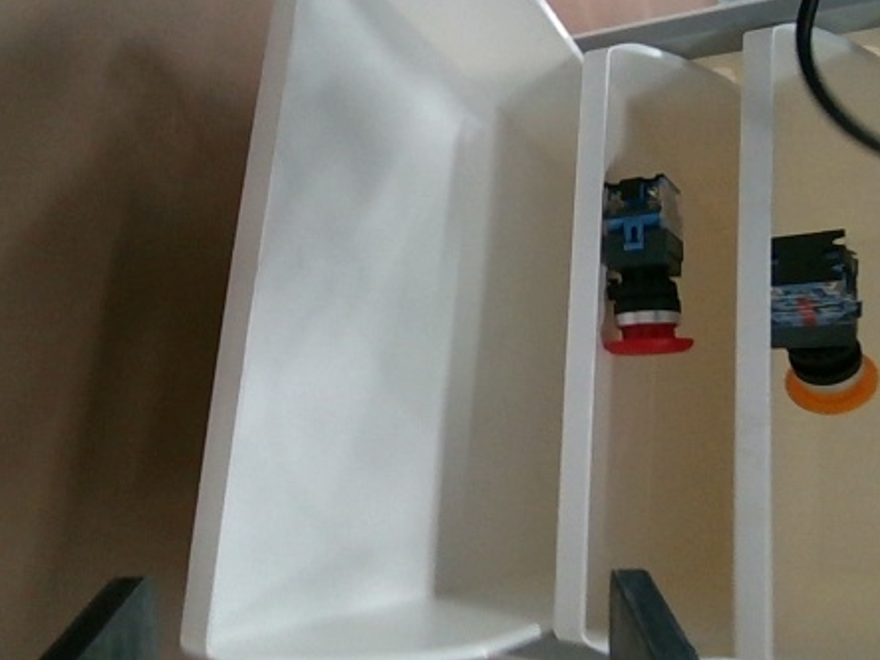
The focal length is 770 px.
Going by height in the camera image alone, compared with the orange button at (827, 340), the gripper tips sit lower.
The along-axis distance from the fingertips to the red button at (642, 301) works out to 17.7 centimeters.
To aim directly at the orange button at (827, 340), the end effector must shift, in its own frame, up.
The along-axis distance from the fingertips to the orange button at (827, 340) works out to 14.4 centimeters.
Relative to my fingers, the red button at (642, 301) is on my right.
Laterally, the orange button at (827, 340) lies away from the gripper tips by 16.6 centimeters right.
